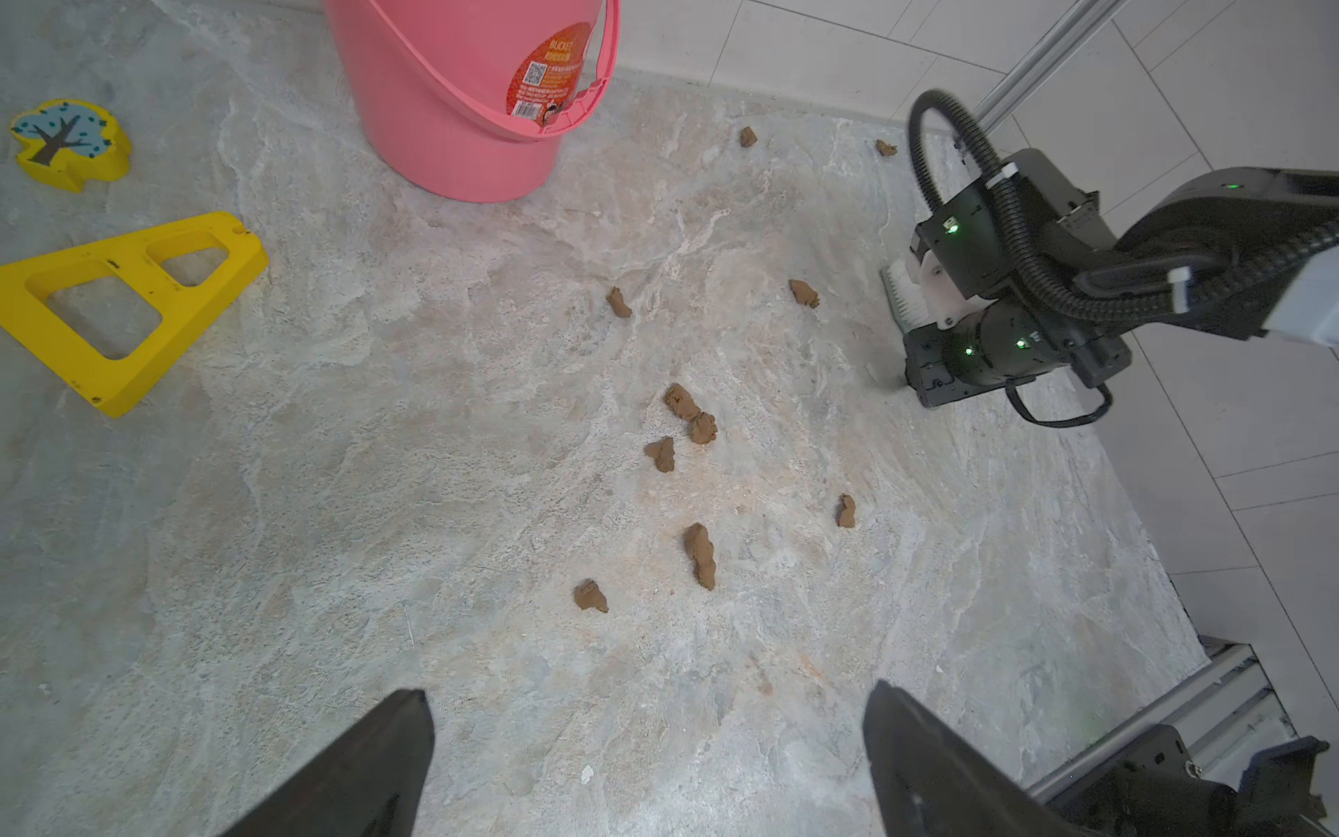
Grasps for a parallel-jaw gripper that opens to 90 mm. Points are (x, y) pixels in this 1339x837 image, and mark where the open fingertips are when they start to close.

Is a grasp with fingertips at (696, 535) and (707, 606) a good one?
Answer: No

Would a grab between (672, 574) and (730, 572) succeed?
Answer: Yes

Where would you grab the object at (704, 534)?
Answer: [[674, 555], [724, 557]]

